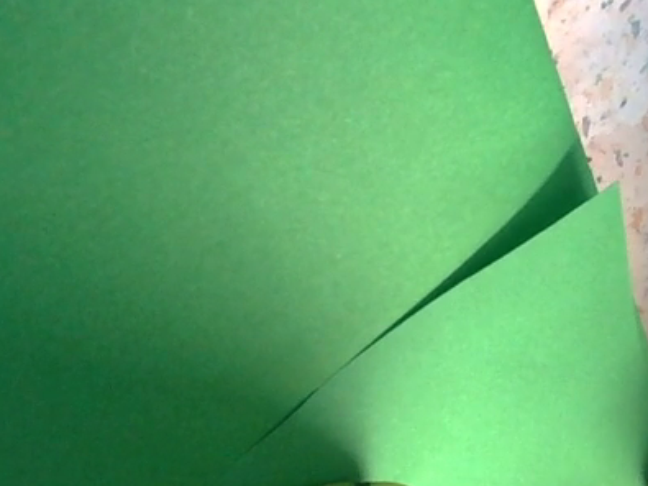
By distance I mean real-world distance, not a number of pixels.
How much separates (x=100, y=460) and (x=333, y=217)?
0.129 ft

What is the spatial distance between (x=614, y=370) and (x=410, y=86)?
0.070 metres

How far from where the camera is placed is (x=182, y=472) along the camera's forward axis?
7.8 centimetres

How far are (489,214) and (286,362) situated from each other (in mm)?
36

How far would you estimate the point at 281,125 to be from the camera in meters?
0.074

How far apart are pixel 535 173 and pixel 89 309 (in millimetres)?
65

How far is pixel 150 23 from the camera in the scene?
0.215ft

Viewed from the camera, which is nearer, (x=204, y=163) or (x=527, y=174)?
(x=204, y=163)

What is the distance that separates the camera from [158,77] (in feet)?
0.219

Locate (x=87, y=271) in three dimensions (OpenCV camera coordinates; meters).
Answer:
(-0.025, 0.003, 0.067)

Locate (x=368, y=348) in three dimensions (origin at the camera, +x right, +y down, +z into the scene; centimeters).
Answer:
(0.6, 1.5, 8.7)

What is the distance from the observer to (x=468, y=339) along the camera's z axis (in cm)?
9.5

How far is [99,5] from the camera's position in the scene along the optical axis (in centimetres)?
6.3

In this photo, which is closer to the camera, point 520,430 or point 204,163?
point 204,163

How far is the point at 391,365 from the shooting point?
89mm

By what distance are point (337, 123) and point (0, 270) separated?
0.040m

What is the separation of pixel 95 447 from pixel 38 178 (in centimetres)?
3.0

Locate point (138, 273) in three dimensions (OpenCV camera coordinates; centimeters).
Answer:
(-2.0, 0.3, 7.0)

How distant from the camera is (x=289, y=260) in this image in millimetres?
78

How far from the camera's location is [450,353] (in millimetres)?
94

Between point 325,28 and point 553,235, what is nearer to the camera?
point 325,28
